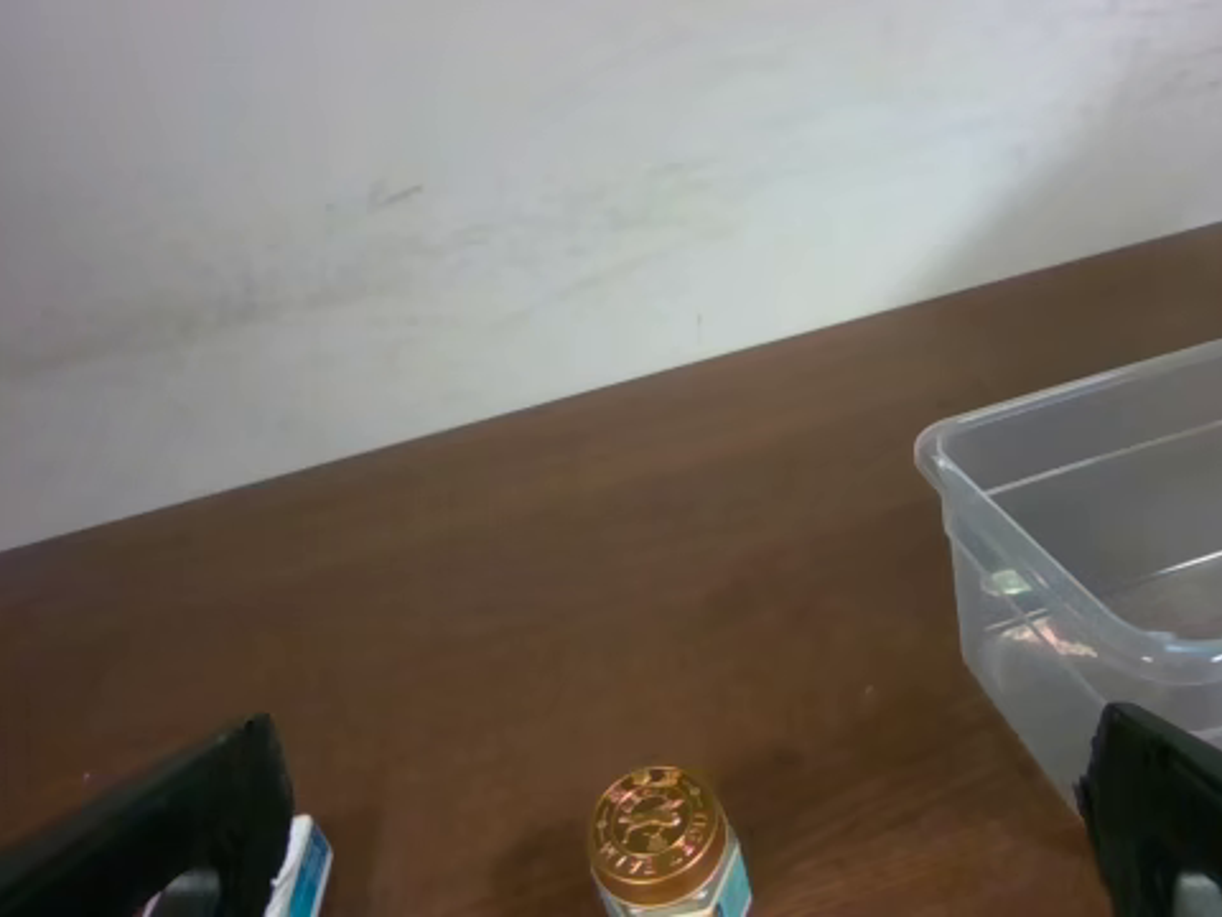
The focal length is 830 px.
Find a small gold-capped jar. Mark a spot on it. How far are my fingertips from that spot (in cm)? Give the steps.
Where the fingertips would meet: pixel (688, 752), depth ≈ 9.5 cm
Small gold-capped jar: pixel (668, 857), depth ≈ 21.7 cm
Forward = object depth - fingertip depth = 21.7 - 9.5 = 12.2 cm
Right of the fingertips ≈ -0.7 cm
Down from the fingertips ≈ 7.1 cm
Total distance = √(forward² + right² + down²) = √(12.2² + (-0.7)² + 7.1²) = 14.1 cm
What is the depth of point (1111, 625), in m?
0.21
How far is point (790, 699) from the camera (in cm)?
32.8
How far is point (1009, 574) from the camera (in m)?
0.24
